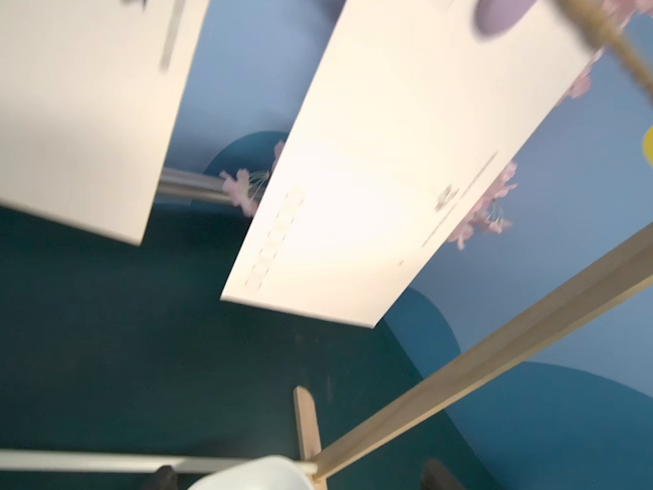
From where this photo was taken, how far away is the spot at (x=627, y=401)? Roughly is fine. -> 55 cm
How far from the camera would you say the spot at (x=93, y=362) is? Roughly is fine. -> 32 cm
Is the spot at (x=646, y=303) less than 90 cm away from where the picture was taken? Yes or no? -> Yes
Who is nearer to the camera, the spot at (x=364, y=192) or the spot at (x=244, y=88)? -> The spot at (x=364, y=192)
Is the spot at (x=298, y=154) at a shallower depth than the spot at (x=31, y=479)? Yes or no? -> Yes
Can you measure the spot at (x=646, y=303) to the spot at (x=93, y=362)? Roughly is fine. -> 79 cm
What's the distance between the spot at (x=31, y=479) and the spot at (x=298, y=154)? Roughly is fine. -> 34 cm
